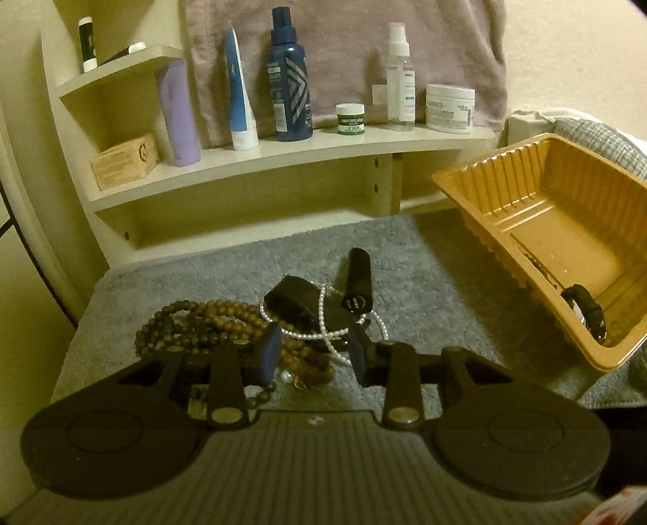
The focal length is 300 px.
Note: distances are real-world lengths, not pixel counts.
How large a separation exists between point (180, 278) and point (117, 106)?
0.224m

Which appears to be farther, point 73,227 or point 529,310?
point 73,227

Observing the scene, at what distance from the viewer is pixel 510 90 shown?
1.235 ft

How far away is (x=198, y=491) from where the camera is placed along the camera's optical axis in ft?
0.118

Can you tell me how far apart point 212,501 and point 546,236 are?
34.9 cm

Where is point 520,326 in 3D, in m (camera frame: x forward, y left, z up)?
(0.190, -0.158, -0.055)

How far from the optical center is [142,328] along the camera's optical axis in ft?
0.661

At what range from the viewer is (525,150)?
0.285 m

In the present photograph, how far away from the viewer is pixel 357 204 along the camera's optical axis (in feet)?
1.236

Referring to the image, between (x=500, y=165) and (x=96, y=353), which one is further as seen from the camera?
(x=500, y=165)

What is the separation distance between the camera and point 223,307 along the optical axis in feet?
0.758

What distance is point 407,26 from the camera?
0.889ft

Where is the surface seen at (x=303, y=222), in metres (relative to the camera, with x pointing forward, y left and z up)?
(0.353, 0.015, 0.039)

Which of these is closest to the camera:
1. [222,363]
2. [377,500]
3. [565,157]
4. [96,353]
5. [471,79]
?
[377,500]

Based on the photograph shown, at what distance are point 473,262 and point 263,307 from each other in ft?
0.634

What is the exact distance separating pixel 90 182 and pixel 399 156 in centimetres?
32.6

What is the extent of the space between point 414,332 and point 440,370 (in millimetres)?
124

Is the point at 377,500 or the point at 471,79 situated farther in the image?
the point at 471,79

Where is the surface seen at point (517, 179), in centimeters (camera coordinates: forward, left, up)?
(29.8, -24.4, 9.2)

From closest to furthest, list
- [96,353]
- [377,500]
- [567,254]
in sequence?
[377,500] → [96,353] → [567,254]

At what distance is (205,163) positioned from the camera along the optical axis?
0.893 ft

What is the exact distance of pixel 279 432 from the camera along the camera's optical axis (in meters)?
0.054

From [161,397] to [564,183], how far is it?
0.428m
